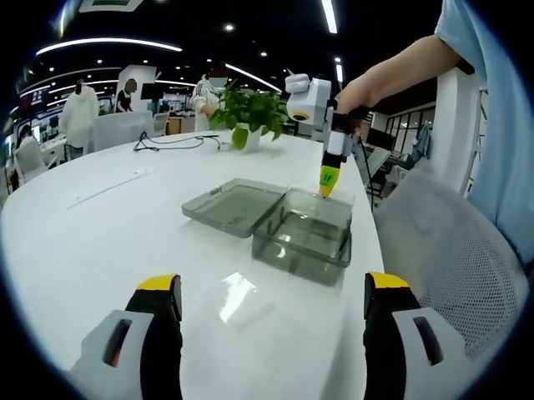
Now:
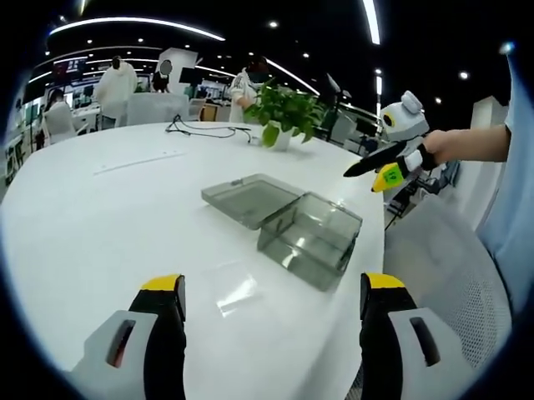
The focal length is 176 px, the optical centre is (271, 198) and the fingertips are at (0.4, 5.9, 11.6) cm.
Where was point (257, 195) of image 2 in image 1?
[240, 200]
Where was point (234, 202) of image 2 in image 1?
[218, 212]
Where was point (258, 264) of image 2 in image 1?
[256, 273]
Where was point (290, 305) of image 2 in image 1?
[301, 308]
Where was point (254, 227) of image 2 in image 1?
[245, 234]
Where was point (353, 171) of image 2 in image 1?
[326, 160]
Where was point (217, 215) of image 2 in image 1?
[202, 229]
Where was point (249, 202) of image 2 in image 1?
[233, 210]
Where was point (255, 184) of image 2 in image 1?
[235, 190]
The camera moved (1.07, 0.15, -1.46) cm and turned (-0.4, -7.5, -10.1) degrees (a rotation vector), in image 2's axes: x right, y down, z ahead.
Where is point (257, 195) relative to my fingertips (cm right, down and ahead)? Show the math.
In image 1: (240, 200)
Lens distortion: small
Without the rotation = (240, 200) rotated by (0.4, 7.5, 10.1) degrees = (263, 195)
Parallax in x = 263 − 257 = 6 px, too small to triangulate
Depth ≈ 31.3 cm
Right of the camera = (x − centre x) × depth ÷ focal length = (257 − 271) × 31.3 ÷ 176 = -2.5 cm
Down from the camera = (y − centre y) × depth ÷ focal length = (195 − 198) × 31.3 ÷ 176 = -0.5 cm
Offset = (right, down, depth) − fingertips = (-2.5, -0.5, 31.3) − (0.4, 5.9, 11.6) = (-2.9, -6.4, 19.7) cm
Between the fingers? no
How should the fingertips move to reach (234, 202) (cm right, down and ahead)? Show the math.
In image 1: (218, 212)
Lens distortion: small
Without the rotation = (218, 212) rotated by (0.4, 7.5, 10.1) degrees = (241, 203)
Parallax in x = 241 − 234 = 7 px, too small to triangulate
Depth ≈ 27.1 cm
Right of the camera = (x − centre x) × depth ÷ focal length = (234 − 271) × 27.1 ÷ 176 = -5.7 cm
Down from the camera = (y − centre y) × depth ÷ focal length = (202 − 198) × 27.1 ÷ 176 = 0.6 cm
Offset = (right, down, depth) − fingertips = (-5.7, 0.6, 27.1) − (0.4, 5.9, 11.6) = (-6.1, -5.3, 15.5) cm
Between the fingers? no
